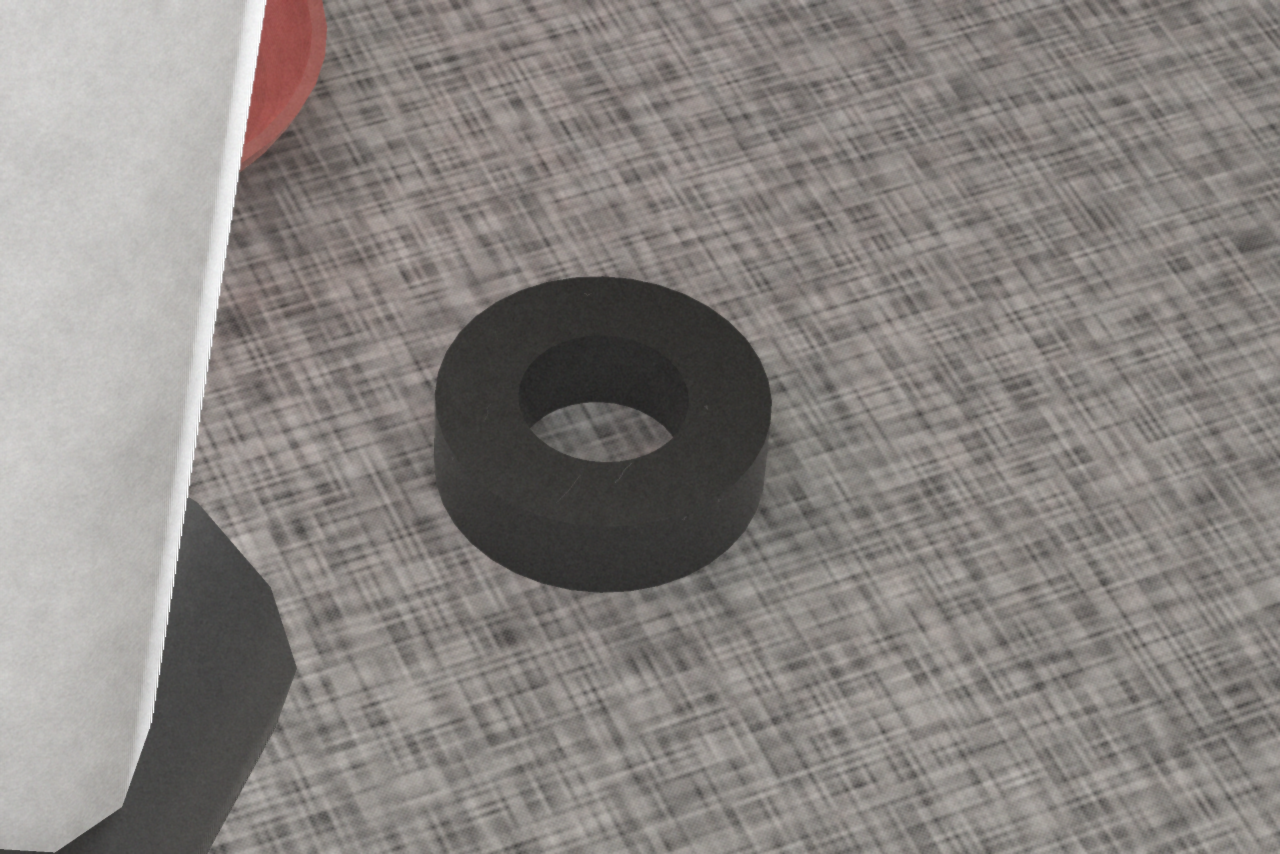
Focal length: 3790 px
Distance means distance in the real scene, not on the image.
A straight line from pixel (x=529, y=499) to pixel (x=297, y=614) would be five centimetres long.
The z-distance from the camera to pixel (x=1069, y=401) is seventy-four centimetres.
The segment joining pixel (x=738, y=715) and pixel (x=495, y=325) has a length of nine centimetres.
Going straight from pixel (x=434, y=539) to pixel (x=216, y=581) covers seventeen centimetres.
Looking through the camera, pixel (x=216, y=581) is about fifty-four centimetres away.
The estimated depth of pixel (x=529, y=499) from the camera is sixty-nine centimetres.
